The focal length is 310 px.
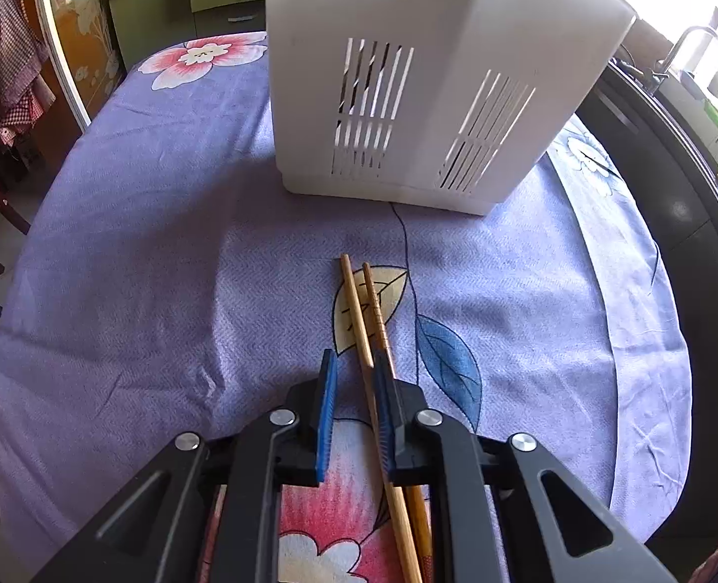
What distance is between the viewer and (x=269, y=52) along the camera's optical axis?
85 millimetres

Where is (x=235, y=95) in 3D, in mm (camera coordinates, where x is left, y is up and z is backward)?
(103, 163, -203)

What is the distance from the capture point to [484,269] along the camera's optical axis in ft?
0.543

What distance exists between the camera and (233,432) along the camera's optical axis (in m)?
0.113

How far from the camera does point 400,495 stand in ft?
0.355

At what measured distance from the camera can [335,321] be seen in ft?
0.462

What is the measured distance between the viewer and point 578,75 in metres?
0.077

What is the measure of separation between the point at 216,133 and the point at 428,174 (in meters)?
0.151

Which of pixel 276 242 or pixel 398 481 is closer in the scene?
pixel 398 481

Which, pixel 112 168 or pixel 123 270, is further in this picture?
pixel 112 168

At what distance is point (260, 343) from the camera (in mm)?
132

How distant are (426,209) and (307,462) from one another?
15.2cm

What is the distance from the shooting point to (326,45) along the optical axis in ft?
0.271

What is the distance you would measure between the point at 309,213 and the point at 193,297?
7.6 centimetres

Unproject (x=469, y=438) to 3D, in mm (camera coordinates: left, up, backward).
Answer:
(-28, -37, -67)

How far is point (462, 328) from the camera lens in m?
0.149

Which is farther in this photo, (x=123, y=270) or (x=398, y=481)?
(x=123, y=270)

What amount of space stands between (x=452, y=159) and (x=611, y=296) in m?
0.167

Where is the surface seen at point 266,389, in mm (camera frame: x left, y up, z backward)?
(40, -42, -124)

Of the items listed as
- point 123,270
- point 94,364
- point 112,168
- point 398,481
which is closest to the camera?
point 398,481

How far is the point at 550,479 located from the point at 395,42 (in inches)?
5.42

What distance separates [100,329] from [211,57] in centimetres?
30.2

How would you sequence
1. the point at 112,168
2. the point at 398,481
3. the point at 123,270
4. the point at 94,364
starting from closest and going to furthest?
the point at 398,481 < the point at 94,364 < the point at 123,270 < the point at 112,168
